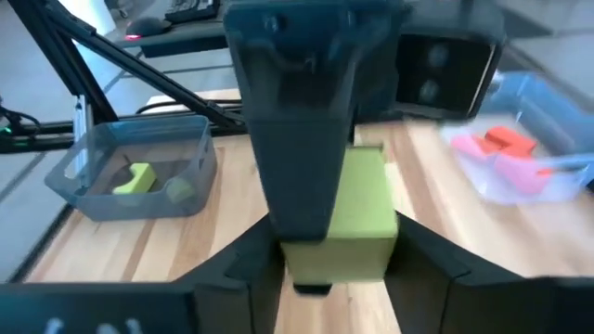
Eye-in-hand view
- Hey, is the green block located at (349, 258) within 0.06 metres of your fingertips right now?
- yes
